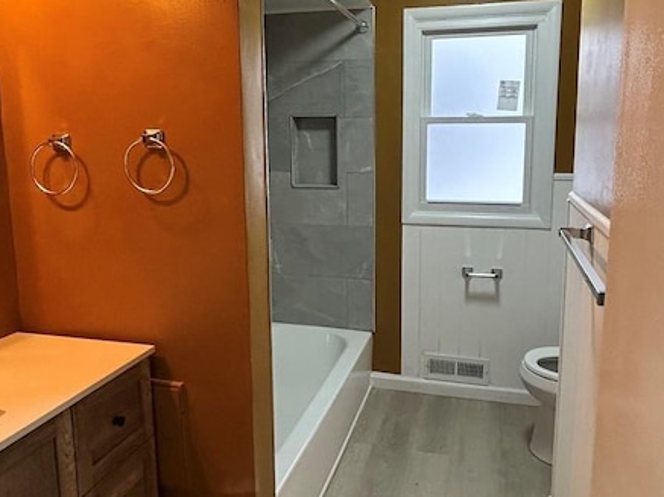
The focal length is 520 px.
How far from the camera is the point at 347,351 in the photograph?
287 cm

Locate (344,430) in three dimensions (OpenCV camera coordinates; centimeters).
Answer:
(6, 88, 259)

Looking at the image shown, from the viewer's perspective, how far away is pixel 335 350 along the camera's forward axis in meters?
3.04

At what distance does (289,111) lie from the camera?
2.92m

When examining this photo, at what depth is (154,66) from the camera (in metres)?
1.43

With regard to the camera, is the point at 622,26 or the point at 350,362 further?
the point at 350,362

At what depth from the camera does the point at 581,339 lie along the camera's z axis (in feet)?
4.82

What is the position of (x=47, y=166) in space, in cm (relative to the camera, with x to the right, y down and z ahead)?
(-87, -25, 160)

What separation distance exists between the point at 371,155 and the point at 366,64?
49 cm

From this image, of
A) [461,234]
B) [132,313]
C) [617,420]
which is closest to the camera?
[617,420]

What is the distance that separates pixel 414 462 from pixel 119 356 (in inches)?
59.8

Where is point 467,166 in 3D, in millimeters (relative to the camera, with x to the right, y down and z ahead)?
(749, -457, 2834)

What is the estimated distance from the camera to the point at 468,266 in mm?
2871

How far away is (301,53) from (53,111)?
160cm

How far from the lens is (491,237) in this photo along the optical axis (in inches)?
111

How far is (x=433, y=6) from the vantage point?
263 cm

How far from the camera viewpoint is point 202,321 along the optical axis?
155 cm

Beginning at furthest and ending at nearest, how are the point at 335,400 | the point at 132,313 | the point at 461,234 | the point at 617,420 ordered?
the point at 461,234 → the point at 335,400 → the point at 132,313 → the point at 617,420

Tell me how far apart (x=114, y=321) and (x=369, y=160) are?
1664 mm

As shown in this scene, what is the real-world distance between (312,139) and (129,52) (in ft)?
5.29

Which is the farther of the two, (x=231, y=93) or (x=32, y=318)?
(x=32, y=318)

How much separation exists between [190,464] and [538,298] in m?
1.96

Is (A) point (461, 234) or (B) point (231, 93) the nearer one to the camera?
(B) point (231, 93)
